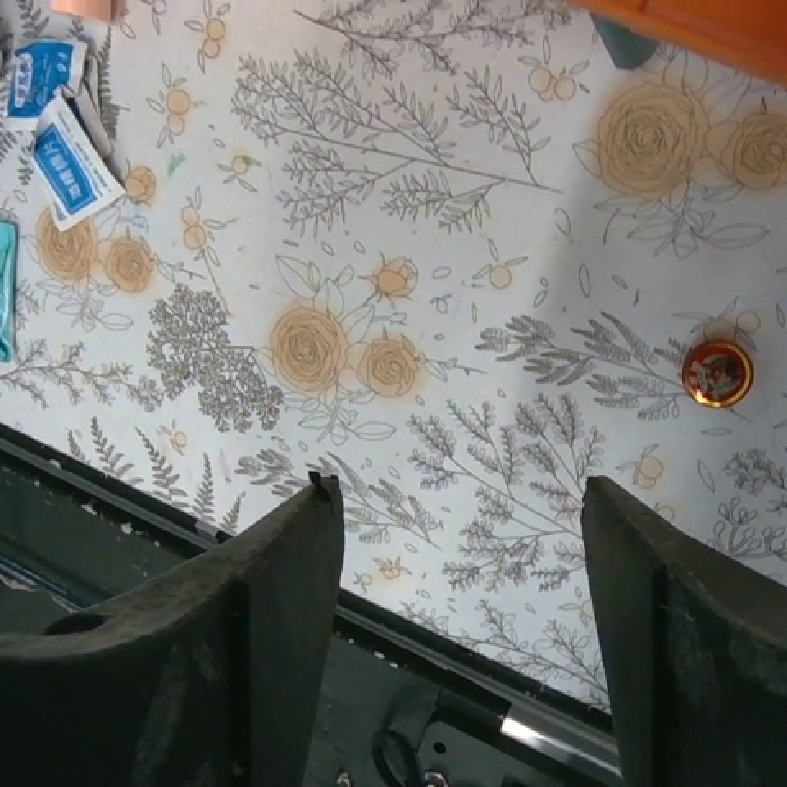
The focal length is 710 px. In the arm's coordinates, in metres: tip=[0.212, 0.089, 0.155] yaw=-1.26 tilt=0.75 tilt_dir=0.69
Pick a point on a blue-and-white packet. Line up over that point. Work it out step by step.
Blue-and-white packet: at (51, 61)
Going straight down, the gripper lands at: (586, 379)
Error right in the image ≈ -0.252 m
Error up in the image ≈ 0.143 m
Image right, in the arm's axes = (cos(yaw), sin(yaw)) = (cos(-1.26), sin(-1.26)) = (0.306, -0.952)
Image up, in the arm's axes = (-sin(yaw), cos(yaw)) = (0.952, 0.306)
Move = error right × image right + error up × image up = -0.252 × (0.306, -0.952) + 0.143 × (0.952, 0.306) = (0.059, 0.284) m
Goal = tip + move = (0.212, 0.089) + (0.059, 0.284) = (0.271, 0.373) m
Length of the move = √(0.059² + 0.284²) = 0.290 m
Already lined up (within 0.02 m)? 0.290 ≥ 0.02, so no
